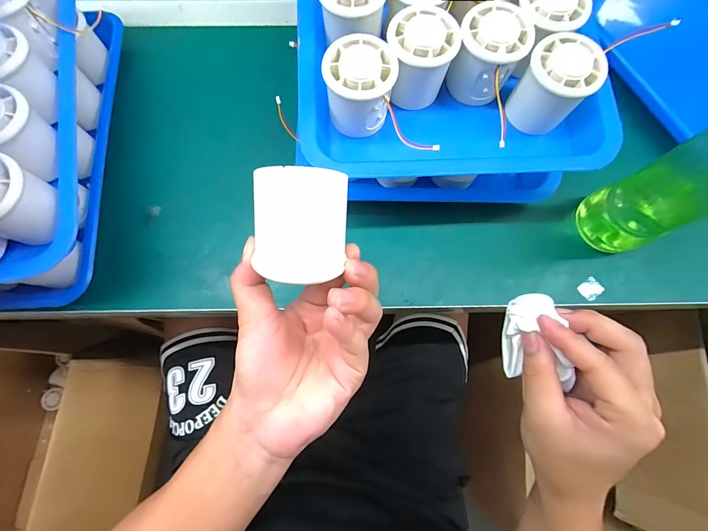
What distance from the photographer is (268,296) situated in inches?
8.42

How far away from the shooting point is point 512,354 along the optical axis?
247 millimetres

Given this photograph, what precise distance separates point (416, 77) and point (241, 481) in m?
0.319

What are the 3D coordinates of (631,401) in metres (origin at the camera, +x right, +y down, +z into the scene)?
(0.165, 0.081, 0.197)

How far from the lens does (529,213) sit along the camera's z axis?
0.350 metres

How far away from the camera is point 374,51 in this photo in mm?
254

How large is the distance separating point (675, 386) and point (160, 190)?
0.957 metres

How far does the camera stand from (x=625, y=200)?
0.288m

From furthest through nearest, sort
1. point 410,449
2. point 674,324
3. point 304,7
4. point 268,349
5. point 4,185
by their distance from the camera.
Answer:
1. point 674,324
2. point 410,449
3. point 304,7
4. point 4,185
5. point 268,349

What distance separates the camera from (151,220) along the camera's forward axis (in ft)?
1.142

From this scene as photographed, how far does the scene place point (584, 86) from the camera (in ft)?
0.821

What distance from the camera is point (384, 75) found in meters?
0.251

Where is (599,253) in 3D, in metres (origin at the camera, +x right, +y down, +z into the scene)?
(0.253, -0.012, 0.340)

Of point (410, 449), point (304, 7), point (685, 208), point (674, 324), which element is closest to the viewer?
point (685, 208)

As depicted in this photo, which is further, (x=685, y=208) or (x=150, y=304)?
(x=150, y=304)

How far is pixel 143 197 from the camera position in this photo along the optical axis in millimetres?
344

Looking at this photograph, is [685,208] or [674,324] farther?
[674,324]

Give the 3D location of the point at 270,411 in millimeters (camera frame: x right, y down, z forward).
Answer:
(-51, 90, 203)

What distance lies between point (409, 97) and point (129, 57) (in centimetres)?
34.3

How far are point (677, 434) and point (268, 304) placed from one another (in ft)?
2.935

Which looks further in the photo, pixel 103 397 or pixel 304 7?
pixel 103 397

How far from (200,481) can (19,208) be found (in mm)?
231

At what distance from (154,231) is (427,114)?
304mm
